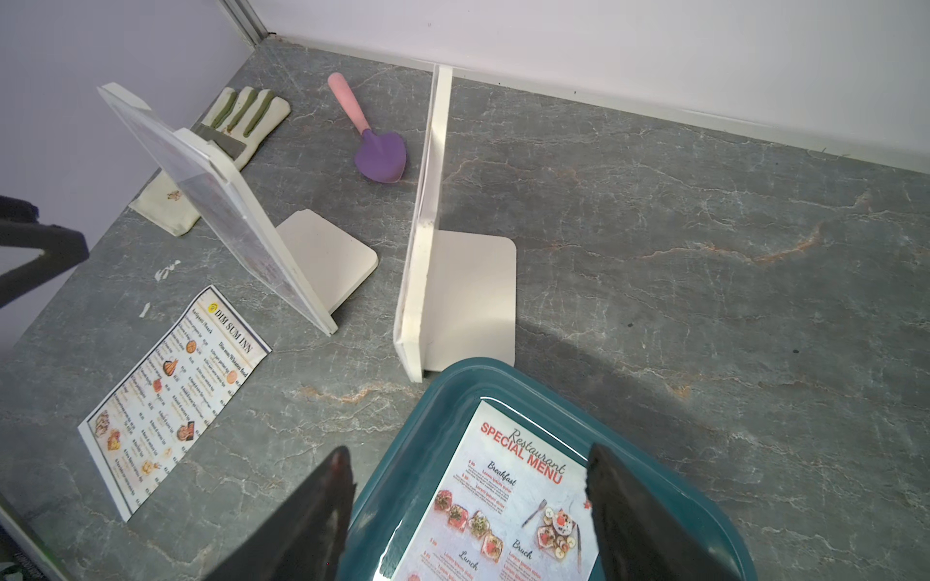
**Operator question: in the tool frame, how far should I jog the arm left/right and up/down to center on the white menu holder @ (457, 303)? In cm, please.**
The gripper should go 1.4 cm to the left and 9.6 cm down.

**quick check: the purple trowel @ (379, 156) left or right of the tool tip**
left

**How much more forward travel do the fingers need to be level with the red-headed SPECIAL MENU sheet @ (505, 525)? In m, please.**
I'd say 0.104 m.

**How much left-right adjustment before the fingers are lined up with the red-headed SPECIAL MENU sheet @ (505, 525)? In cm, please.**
3.2 cm to the right, approximately.

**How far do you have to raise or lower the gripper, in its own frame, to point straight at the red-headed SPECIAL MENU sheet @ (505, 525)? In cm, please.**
Move the gripper 21.7 cm down.

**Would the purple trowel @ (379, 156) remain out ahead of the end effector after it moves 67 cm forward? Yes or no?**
no

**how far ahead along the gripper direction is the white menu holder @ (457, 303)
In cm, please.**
About 25.5 cm, forward only.

